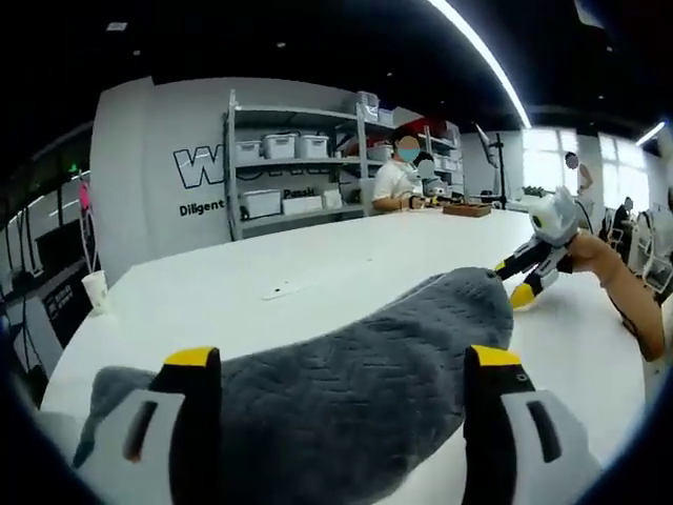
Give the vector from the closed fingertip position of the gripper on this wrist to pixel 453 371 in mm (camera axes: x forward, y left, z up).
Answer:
(35, -103, -56)

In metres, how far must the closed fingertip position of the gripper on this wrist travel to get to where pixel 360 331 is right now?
0.119

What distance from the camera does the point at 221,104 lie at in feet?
6.321

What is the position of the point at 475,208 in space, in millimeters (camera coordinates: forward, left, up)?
(1110, -790, 255)

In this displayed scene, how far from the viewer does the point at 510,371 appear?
5.9 cm

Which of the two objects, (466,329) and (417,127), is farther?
(417,127)

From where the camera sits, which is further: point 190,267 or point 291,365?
point 190,267

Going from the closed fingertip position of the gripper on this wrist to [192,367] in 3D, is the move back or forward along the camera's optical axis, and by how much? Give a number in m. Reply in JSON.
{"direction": "back", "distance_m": 0.052}

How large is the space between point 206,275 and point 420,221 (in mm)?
914

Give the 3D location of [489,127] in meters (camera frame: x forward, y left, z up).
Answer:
(4.241, -3.969, 3.321)

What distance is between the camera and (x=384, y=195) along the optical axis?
155.0cm

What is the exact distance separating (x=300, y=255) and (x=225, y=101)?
2.594 meters

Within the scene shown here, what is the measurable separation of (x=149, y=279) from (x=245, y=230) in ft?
6.565

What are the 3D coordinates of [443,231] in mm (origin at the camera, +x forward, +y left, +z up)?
(762, -381, 76)

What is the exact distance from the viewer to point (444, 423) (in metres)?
0.110

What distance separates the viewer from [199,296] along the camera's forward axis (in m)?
0.363

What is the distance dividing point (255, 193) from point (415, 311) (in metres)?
2.141

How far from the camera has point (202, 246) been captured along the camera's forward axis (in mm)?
2155

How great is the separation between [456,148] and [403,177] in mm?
3678

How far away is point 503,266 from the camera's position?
30.9 cm

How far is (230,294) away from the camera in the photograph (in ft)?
1.219

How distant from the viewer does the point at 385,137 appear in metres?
3.212

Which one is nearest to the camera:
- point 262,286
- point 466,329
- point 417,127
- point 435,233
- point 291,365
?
point 291,365

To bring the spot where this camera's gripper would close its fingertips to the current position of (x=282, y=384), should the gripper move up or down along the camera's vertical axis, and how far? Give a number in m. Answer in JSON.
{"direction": "down", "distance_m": 0.059}

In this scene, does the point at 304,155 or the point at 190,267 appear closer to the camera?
the point at 190,267

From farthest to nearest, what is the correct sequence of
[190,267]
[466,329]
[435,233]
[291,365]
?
[435,233] → [190,267] → [466,329] → [291,365]

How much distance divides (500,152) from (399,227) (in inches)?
66.46
